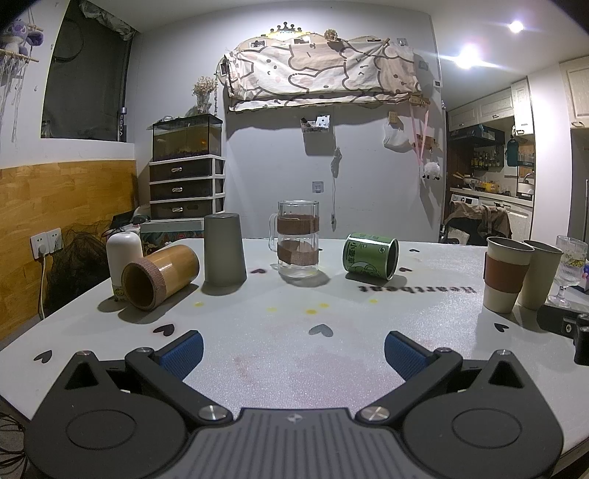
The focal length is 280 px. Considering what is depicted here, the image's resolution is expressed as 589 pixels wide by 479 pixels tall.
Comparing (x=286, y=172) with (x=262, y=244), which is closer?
(x=262, y=244)

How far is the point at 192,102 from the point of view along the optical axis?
1.183 metres

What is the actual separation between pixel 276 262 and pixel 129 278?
0.301 m

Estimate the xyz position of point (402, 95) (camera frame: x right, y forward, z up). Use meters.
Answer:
(0.527, 1.061, 0.838)

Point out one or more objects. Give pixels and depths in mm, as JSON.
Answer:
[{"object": "green printed cup", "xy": [371, 257], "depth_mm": 447}, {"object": "white bottle", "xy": [123, 258], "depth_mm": 360}, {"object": "bamboo cup", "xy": [160, 277], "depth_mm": 344}, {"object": "white table", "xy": [280, 354], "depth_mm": 274}, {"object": "grey cup", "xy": [225, 249], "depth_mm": 440}]

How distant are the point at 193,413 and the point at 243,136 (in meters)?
1.382

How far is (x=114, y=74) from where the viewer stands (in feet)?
3.358

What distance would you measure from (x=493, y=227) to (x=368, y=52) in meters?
1.137

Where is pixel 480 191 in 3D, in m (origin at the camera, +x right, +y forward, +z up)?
(2.009, 2.379, 0.831)

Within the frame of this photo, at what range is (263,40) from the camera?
3.445 ft

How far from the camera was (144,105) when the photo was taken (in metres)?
1.189

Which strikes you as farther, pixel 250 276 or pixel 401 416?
pixel 250 276

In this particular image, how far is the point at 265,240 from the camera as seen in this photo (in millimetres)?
746

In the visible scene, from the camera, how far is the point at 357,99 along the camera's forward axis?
1.101 meters

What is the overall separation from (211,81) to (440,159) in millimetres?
1201

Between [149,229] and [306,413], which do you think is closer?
[306,413]

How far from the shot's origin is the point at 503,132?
2.138 metres

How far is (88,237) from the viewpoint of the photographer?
0.770 metres
